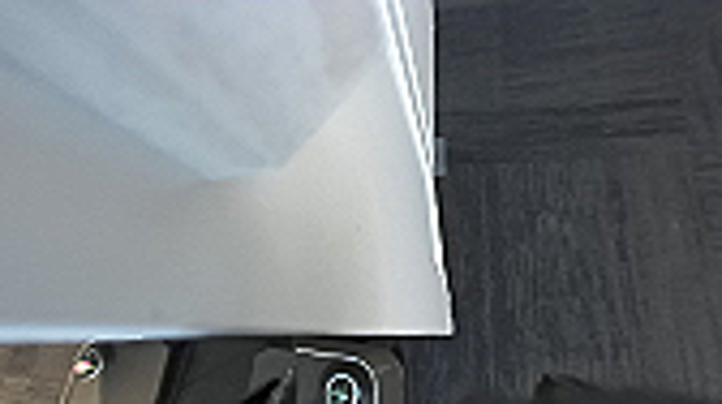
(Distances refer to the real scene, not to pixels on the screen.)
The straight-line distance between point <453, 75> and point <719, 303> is 75.0cm.
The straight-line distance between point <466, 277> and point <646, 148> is 48.8cm.
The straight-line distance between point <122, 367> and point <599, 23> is 135.5cm.
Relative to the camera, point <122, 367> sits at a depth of 74.2cm.
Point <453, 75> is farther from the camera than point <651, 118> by 17.2cm.
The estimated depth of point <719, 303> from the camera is 70.7cm.
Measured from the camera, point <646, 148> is 82.4cm away.
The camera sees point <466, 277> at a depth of 86.3cm.
